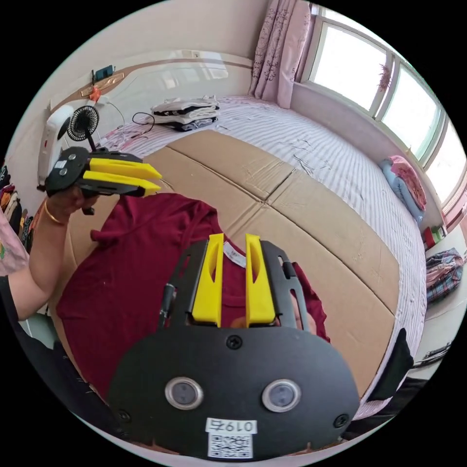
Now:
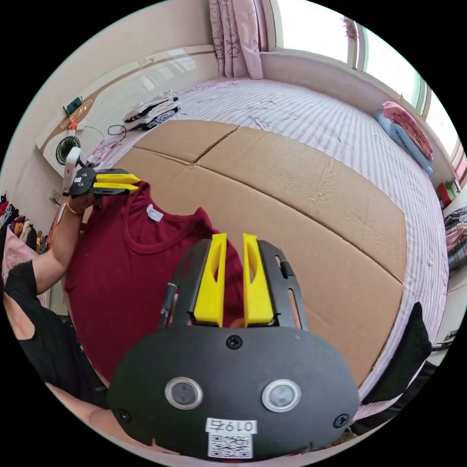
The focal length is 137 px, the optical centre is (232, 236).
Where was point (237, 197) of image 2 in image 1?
[312, 250]
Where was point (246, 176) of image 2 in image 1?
[314, 229]
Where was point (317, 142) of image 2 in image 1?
[348, 198]
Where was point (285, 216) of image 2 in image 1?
[342, 271]
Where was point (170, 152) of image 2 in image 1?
[229, 174]
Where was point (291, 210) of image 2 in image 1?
[345, 266]
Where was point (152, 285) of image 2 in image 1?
hidden
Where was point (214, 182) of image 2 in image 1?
[290, 229]
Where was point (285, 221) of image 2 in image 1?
[342, 275]
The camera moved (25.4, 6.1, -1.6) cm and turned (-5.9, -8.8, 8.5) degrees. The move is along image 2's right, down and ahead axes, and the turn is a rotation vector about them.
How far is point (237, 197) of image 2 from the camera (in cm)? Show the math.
Same point in image 1: (312, 250)
Lens distortion: too large to triangulate
Depth ≈ 31.5 cm
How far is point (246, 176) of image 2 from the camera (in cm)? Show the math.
Same point in image 1: (314, 229)
Lens distortion: too large to triangulate
Depth ≈ 33.8 cm
